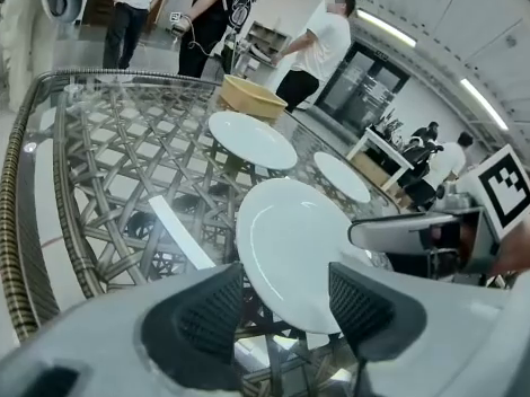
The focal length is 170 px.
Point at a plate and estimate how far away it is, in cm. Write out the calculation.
Location: (241, 133)
Edge pixels: (209, 118), (295, 162)
Apparent size = sqrt((295 - 209)**2 + (162 - 118)**2) = 97 px
Actual size ~ 15.5 cm
Distance from the camera = focal length * actual size / apparent size = 170 * 15.5 / 97 = 27.2 cm
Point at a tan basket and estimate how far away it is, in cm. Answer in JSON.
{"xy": [247, 97], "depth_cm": 33.4}
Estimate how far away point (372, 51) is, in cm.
392.1
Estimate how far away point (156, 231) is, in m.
0.117
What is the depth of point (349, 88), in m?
4.541
